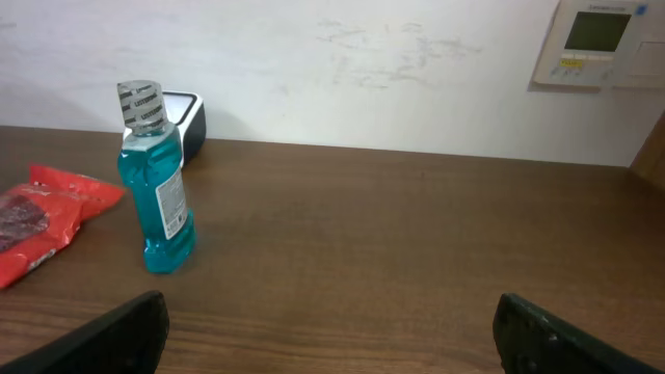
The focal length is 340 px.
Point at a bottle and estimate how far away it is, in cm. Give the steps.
Pixel: (156, 187)
Opposite edges: (137, 81), (168, 272)
Size in pixels = √((168 − 137)² + (272 − 81)²) = 193 px
True size ≈ 17.7 cm
Distance = focal length × true size / size in pixels = 340 × 17.7 / 193 = 31.2 cm
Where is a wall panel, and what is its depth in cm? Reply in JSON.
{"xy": [602, 42], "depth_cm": 53.3}
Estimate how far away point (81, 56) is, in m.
0.57
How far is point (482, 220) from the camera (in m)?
0.45
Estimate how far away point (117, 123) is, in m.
0.62
